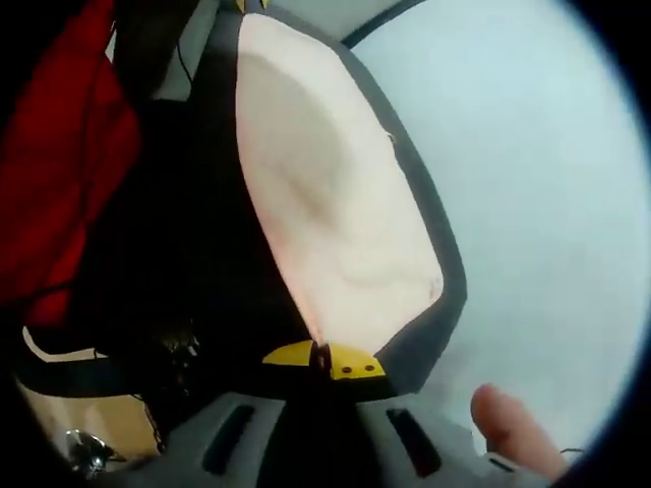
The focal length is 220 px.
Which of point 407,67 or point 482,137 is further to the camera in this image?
point 407,67

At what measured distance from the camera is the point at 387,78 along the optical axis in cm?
69.1

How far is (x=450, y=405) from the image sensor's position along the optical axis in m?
0.568

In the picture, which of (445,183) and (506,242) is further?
(445,183)

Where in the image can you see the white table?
[539,202]

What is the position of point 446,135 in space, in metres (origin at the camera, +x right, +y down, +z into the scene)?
(0.414, -0.365, 0.579)

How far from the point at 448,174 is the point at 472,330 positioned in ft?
1.741

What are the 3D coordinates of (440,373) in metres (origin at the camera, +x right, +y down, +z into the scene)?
(0.446, 0.499, 0.620)

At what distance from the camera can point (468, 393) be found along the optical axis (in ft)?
1.703

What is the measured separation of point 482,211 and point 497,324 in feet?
1.208

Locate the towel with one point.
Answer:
(337,224)

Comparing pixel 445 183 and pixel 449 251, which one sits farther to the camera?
pixel 445 183

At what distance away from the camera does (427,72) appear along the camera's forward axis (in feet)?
1.846

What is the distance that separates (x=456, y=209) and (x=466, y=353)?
0.499 metres

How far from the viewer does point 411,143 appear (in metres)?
0.613

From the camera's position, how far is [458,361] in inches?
22.72

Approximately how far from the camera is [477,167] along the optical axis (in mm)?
520

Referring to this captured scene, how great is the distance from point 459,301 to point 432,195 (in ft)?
0.976

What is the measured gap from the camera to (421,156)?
0.654 m
